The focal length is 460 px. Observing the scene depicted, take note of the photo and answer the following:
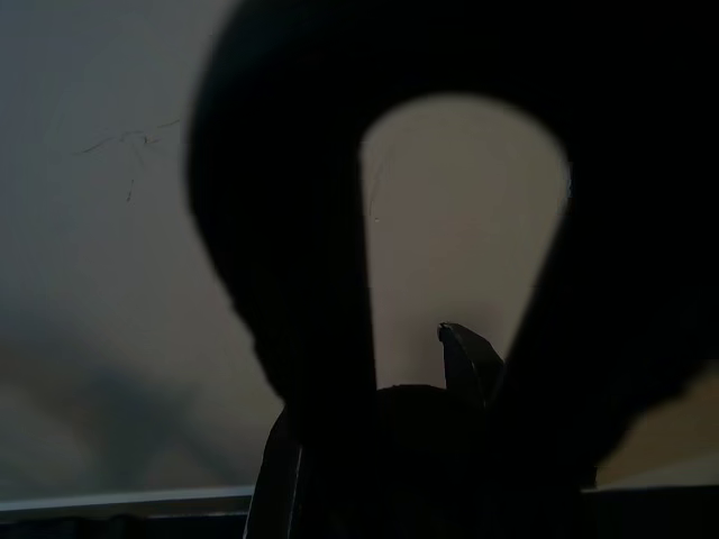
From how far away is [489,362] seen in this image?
9.1 centimetres

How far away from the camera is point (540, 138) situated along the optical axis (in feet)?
0.818

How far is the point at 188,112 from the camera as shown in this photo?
0.258m

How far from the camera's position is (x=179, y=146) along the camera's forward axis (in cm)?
27.2

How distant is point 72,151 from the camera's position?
0.284 m

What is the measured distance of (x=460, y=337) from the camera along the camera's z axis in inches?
4.07
